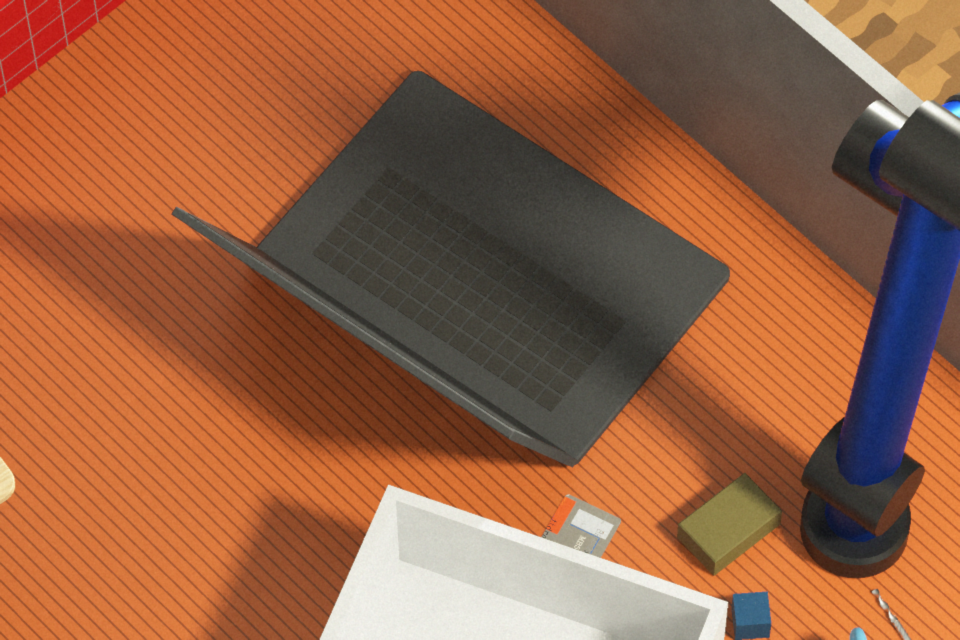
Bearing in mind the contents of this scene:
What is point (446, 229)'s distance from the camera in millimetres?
3767

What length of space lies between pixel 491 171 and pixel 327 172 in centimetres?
14.7

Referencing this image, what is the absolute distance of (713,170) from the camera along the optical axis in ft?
12.49

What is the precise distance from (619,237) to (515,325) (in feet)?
0.42

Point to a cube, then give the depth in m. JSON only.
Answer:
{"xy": [751, 615], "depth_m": 3.567}

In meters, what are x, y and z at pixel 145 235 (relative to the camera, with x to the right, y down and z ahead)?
(-0.299, -0.075, 3.781)

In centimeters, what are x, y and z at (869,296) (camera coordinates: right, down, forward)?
(34.5, -2.1, 374.5)

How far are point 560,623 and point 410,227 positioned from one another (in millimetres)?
404

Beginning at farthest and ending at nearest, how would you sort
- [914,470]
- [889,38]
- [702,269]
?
1. [889,38]
2. [702,269]
3. [914,470]

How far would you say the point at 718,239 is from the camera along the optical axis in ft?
12.38

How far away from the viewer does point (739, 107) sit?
3.71 meters

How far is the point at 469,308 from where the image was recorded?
3728 millimetres

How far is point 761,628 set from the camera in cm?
357.1

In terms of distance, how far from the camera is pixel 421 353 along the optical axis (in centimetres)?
370.8

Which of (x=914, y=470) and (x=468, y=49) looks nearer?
(x=914, y=470)

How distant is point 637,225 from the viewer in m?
3.77

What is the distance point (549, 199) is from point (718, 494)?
0.34m
